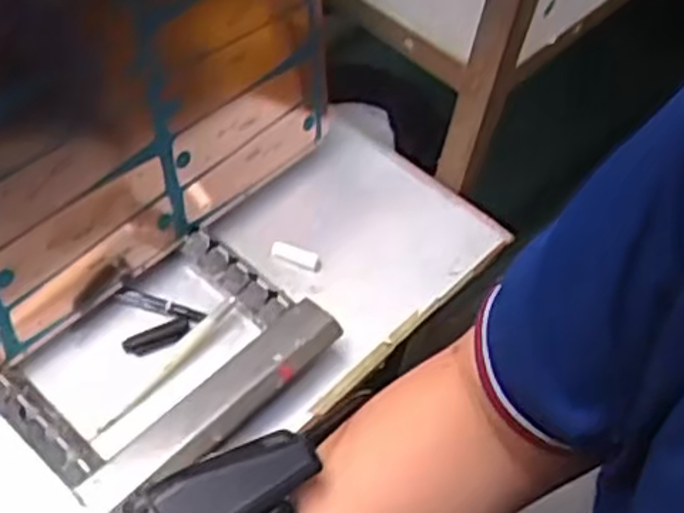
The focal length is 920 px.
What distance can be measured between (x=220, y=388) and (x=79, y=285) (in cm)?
14.3

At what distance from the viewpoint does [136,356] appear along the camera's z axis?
620 mm

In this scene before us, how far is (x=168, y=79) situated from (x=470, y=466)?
0.316 metres

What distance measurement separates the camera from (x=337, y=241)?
0.691 meters

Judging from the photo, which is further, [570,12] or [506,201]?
[506,201]

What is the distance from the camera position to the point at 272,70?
25.69 inches

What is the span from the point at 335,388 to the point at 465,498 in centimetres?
21.9

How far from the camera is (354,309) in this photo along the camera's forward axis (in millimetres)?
652

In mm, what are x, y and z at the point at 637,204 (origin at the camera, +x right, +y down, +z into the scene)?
(101, -18, 321)

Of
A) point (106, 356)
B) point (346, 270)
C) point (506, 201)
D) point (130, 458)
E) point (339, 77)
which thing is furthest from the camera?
point (506, 201)

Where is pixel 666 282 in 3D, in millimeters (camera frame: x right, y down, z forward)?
(103, 8, 298)

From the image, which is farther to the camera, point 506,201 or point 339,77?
point 506,201

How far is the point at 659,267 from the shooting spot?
301mm

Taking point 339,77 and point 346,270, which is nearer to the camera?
point 346,270

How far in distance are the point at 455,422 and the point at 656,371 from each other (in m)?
0.120

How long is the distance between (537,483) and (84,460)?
27.6cm

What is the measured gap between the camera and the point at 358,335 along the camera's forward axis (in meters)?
0.643

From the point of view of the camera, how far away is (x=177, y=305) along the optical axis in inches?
25.20

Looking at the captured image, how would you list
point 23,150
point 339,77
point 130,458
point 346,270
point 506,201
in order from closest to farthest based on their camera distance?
point 130,458 < point 346,270 < point 23,150 < point 339,77 < point 506,201

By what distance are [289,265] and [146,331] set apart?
116 mm

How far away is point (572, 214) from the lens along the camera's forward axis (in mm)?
369

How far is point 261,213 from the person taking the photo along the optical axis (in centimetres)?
68.8

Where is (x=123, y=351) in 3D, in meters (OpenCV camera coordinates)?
(-0.148, 0.064, 0.617)
